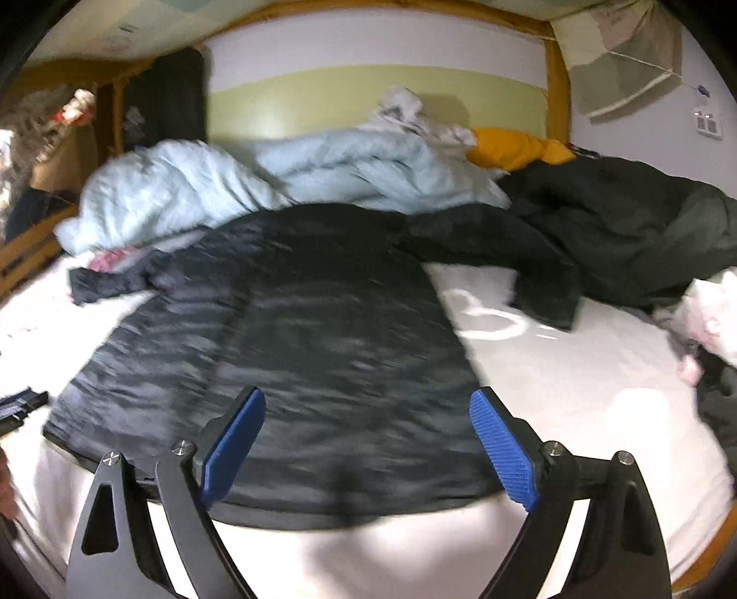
Find the real distance, not the image one, between the yellow garment located at x=516, y=148 and the spot at pixel x=316, y=142. Use inches.
About 26.0in

How far away from the viewer does the sheet located at x=576, y=369 sit? Use inches.
About 10.1in

How far does the camera sit from the spot at pixel x=316, y=142? Use inches.
About 26.3in

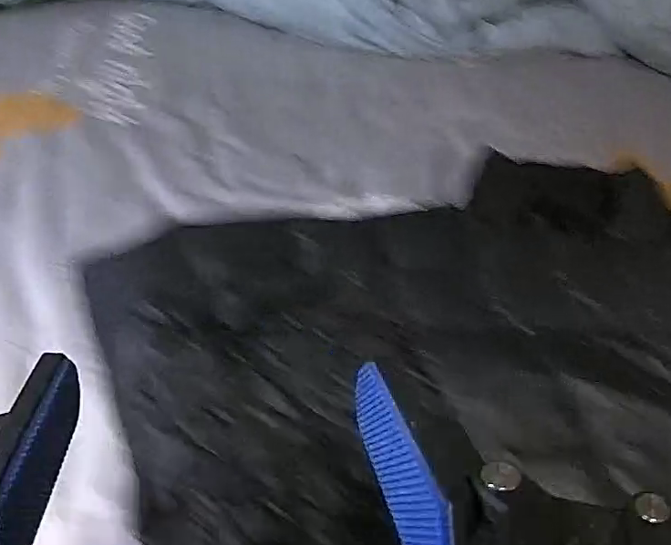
Find the real distance, not the image one, between the spot at pixel x=27, y=277 and the spot at pixel x=102, y=158. Use inches.
About 4.7in

How far away from the viewer does the spot at pixel x=42, y=320 sit? Use inches.
About 9.8in

How far does the camera sit from the spot at pixel x=263, y=79? Use inches.
About 18.9in

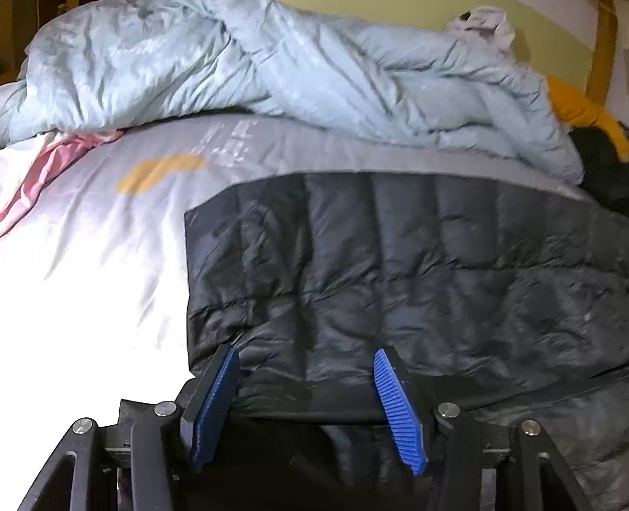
Find the real distance, not the image one, between the spot at pixel x=402, y=223 and the pale blue duvet located at x=219, y=62. Use inches.
About 19.5in

How far away from the viewer does the black quilted jacket located at x=427, y=280 sit? Use inches.
About 7.9in

How far does the camera sit from the pale blue duvet located at x=219, y=62? Use inches.
About 18.4in

